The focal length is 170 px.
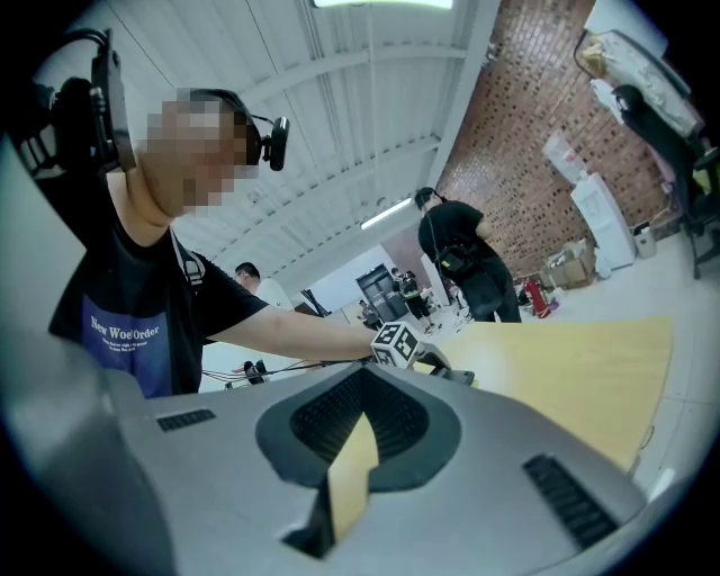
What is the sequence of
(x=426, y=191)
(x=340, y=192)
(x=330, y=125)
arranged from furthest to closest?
(x=340, y=192) → (x=330, y=125) → (x=426, y=191)

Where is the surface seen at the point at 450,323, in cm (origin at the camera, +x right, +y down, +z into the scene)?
(181.1, 89.8, 309.4)

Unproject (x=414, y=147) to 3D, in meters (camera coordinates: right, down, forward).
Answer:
(0.919, -2.214, 2.367)

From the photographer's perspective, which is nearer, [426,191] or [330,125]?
[426,191]

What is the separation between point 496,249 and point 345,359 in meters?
3.52

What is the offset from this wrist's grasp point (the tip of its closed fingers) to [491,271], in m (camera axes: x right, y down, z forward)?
(0.868, -0.099, 0.844)

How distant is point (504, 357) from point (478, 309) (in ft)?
2.73

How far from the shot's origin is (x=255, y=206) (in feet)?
6.72

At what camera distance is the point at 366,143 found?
2.04 m

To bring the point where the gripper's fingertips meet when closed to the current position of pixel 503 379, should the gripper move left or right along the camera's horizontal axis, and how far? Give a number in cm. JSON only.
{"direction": "right", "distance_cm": 31.3}

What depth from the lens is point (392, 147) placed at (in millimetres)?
2327

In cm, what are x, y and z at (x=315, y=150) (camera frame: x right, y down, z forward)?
(-56.1, -161.7, 178.8)

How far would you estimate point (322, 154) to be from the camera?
6.228 feet

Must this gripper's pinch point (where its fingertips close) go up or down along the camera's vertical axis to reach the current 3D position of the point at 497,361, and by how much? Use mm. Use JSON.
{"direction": "down", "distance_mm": 152}

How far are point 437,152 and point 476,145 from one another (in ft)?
3.11

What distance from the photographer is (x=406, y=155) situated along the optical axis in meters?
2.38

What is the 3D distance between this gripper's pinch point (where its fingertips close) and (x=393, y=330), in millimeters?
237

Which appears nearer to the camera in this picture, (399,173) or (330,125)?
(330,125)

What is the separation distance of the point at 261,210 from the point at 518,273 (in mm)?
4409

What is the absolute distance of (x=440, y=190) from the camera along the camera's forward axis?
3.21 meters

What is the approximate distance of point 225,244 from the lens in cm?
226.4

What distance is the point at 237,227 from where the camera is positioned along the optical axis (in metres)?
2.16

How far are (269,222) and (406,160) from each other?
8.671ft

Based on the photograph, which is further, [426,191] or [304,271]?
[304,271]

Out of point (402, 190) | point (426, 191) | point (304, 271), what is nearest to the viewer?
point (426, 191)

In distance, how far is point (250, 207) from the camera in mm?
2008

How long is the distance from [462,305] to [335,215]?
3423 millimetres
